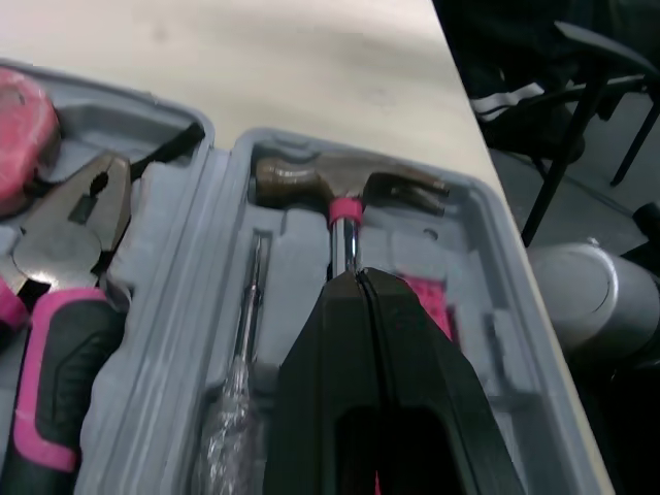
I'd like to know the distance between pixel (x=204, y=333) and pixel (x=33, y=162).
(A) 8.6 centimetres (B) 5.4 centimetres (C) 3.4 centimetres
A
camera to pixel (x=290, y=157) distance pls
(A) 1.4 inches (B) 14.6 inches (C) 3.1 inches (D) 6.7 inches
D
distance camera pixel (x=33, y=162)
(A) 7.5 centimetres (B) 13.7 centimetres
B
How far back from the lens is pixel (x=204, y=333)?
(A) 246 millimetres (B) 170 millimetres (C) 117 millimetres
C
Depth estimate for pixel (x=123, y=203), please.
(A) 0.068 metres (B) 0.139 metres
B
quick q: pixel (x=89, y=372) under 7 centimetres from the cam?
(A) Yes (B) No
B
